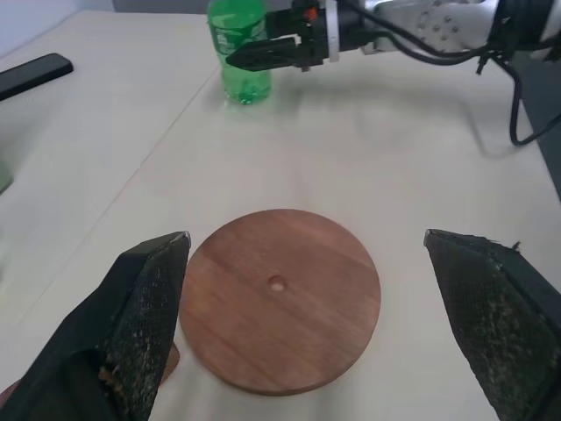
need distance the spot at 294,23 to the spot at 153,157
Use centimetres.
about 19.8 centimetres
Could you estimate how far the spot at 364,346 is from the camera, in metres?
about 0.213 metres
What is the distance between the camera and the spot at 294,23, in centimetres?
about 33.4 centimetres
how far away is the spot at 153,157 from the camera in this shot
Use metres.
about 0.369 metres
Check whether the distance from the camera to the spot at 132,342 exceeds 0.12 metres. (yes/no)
no
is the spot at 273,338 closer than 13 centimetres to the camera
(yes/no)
no
